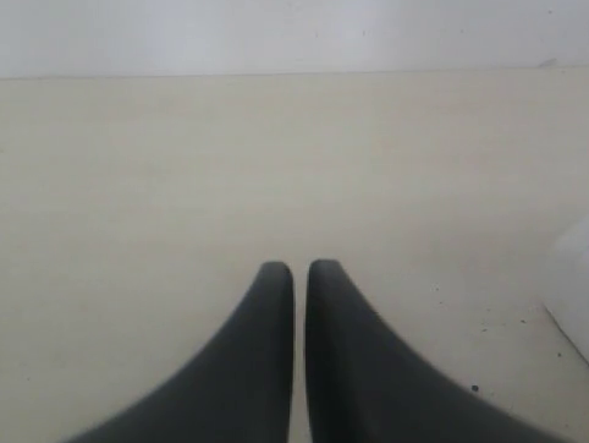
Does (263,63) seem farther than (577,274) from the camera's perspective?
Yes

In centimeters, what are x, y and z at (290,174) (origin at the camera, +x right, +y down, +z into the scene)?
(-0.3, -3.7, 47.4)

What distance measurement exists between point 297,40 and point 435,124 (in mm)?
189

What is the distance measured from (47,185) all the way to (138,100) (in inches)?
6.25

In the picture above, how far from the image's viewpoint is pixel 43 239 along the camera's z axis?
1.369 ft

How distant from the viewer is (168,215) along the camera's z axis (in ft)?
1.428

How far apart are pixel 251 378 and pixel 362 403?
0.047 feet

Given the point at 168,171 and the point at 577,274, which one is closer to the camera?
the point at 577,274

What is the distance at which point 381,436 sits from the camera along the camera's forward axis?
0.060 m

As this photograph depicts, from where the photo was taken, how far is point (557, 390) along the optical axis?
29.7 cm

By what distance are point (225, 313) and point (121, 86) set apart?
36.1cm

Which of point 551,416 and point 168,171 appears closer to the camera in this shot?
point 551,416

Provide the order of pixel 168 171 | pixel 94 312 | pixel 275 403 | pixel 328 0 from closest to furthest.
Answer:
pixel 275 403 → pixel 94 312 → pixel 168 171 → pixel 328 0

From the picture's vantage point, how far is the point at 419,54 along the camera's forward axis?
2.130 feet

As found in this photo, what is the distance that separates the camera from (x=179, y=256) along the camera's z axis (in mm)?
398

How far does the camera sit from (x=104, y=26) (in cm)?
61.0

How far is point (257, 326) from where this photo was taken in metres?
0.090

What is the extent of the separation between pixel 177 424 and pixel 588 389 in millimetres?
285

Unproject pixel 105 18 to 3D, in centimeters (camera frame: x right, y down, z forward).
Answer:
(-19.4, -20.7, 60.6)

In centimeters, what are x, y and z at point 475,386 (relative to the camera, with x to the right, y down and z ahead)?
(8.8, 7.9, 30.1)

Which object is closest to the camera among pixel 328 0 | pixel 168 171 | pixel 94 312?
pixel 94 312

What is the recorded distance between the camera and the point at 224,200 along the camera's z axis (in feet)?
1.476

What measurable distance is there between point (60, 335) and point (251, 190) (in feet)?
0.565
